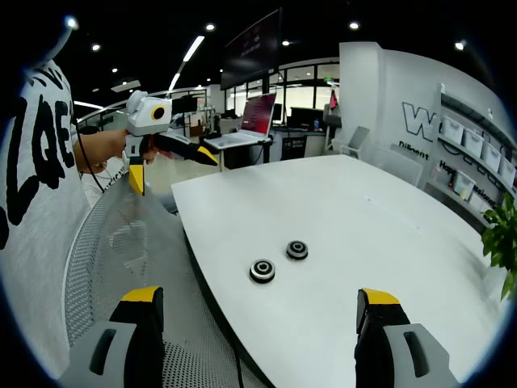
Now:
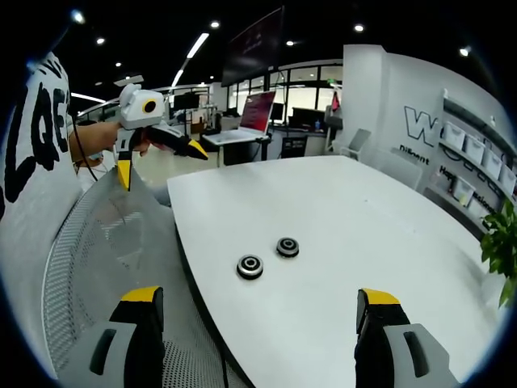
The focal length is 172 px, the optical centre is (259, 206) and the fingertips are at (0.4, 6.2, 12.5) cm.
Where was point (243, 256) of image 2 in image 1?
[255, 261]
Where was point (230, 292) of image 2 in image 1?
[244, 296]
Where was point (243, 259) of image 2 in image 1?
[255, 263]
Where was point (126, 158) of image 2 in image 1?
[137, 163]
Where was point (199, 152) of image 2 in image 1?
[210, 158]
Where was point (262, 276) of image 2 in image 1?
[274, 279]
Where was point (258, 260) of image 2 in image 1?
[270, 264]
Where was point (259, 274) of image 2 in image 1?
[272, 277]
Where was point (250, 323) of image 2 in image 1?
[263, 328]
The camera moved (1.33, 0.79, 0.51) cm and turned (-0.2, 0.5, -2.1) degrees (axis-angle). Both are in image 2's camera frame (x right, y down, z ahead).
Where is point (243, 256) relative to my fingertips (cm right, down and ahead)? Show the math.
In image 1: (255, 261)
Lens distortion: small
With the camera's turn undone = (255, 261) rotated by (0.2, -0.5, 2.1) degrees = (252, 260)
Parallax in x = 252 − 243 = 9 px, too small to triangulate
Depth ≈ 28.2 cm
Right of the camera ≈ -2.8 cm
Down from the camera ≈ 8.5 cm
Offset = (right, down, depth) − fingertips = (-2.8, 8.5, 28.2) − (0.4, 6.2, 12.5) = (-3.2, 2.3, 15.7) cm
Is that point where the fingertips would close? no
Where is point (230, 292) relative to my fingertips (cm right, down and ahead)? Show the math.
In image 1: (244, 296)
Lens distortion: small
With the camera's turn undone = (244, 296) rotated by (0.2, -0.5, 2.1) degrees = (239, 295)
Parallax in x = 239 − 230 = 9 px, too small to triangulate
Depth ≈ 24.0 cm
Right of the camera ≈ -4.5 cm
Down from the camera ≈ 13.3 cm
Offset = (right, down, depth) − fingertips = (-4.5, 13.3, 24.0) − (0.4, 6.2, 12.5) = (-4.9, 7.1, 11.5) cm
Is that point where the fingertips would close? no
